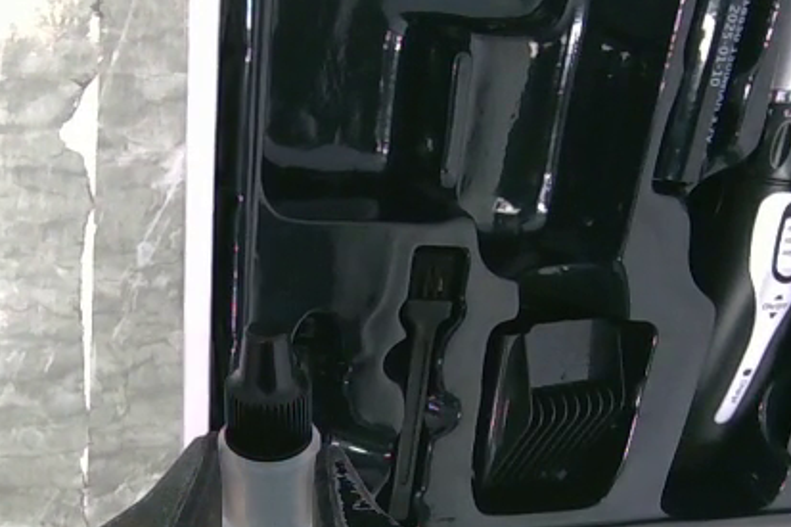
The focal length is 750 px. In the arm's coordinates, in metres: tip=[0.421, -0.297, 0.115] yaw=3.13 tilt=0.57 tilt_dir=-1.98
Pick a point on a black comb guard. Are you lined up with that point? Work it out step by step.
Black comb guard: pixel (567, 414)
Spot straight below the gripper: (274, 458)
Offset right in the picture ~ 0.097 m
Offset up in the picture ~ -0.020 m, ignoring height (the point only appears above the landing spot because of the viewpoint)
Picture right, in the arm's axes = (cos(yaw), sin(yaw)) = (cos(3.13), sin(3.13)) = (-1.000, 0.012)
Picture up, in the arm's axes = (-sin(yaw), cos(yaw)) = (-0.012, -1.000)
Move = offset right * picture right + offset up * picture up = 0.097 * (-1.000, 0.012) + (-0.020) * (-0.012, -1.000) = (-0.097, 0.021) m
Goal = tip + move = (0.421, -0.297) + (-0.097, 0.021) = (0.324, -0.276) m
Distance to move = sqrt((-0.097)**2 + 0.021**2) = 0.099 m
Lined up (within 0.02 m)? 0.099 >= 0.02, so no
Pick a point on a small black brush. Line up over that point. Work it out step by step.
Small black brush: pixel (422, 386)
Spot straight below the gripper: (274, 458)
Offset right in the picture ~ 0.050 m
Offset up in the picture ~ -0.006 m, ignoring height (the point only appears above the landing spot because of the viewpoint)
Picture right, in the arm's axes = (cos(yaw), sin(yaw)) = (cos(3.13), sin(3.13)) = (-1.000, 0.012)
Picture up, in the arm's axes = (-sin(yaw), cos(yaw)) = (-0.012, -1.000)
Move = offset right * picture right + offset up * picture up = 0.050 * (-1.000, 0.012) + (-0.006) * (-0.012, -1.000) = (-0.050, 0.007) m
Goal = tip + move = (0.421, -0.297) + (-0.050, 0.007) = (0.371, -0.290) m
Distance to move = sqrt((-0.050)**2 + 0.007**2) = 0.050 m
Lined up before moving (within 0.02 m)? 0.050 >= 0.02, so no
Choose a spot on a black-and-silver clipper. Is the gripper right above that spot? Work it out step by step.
Black-and-silver clipper: pixel (788, 250)
Spot straight below the gripper: (274, 458)
Offset right in the picture ~ 0.158 m
Offset up in the picture ~ 0.028 m
Picture right, in the arm's axes = (cos(yaw), sin(yaw)) = (cos(3.13), sin(3.13)) = (-1.000, 0.012)
Picture up, in the arm's axes = (-sin(yaw), cos(yaw)) = (-0.012, -1.000)
Move = offset right * picture right + offset up * picture up = 0.158 * (-1.000, 0.012) + 0.028 * (-0.012, -1.000) = (-0.158, -0.026) m
Goal = tip + move = (0.421, -0.297) + (-0.158, -0.026) = (0.263, -0.323) m
Distance to move = sqrt((-0.158)**2 + (-0.026)**2) = 0.160 m
Lined up (within 0.02 m)? 0.160 >= 0.02, so no
